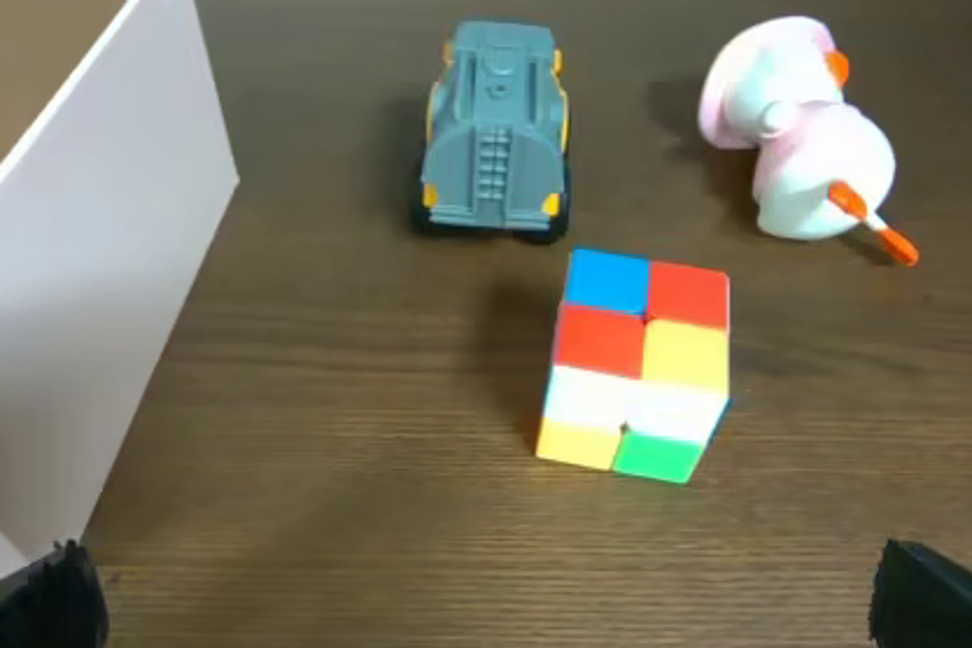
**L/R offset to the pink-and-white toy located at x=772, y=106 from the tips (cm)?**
12.7 cm to the right

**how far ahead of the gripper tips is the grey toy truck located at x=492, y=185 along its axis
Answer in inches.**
7.8 in

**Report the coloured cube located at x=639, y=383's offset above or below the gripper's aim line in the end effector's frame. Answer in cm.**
3.3 cm down

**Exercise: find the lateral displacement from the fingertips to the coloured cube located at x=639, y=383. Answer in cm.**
4.6 cm to the right

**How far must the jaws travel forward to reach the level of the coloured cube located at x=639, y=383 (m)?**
0.109 m

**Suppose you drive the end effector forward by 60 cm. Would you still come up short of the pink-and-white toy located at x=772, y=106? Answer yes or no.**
no

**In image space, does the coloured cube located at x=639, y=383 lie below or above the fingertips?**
above

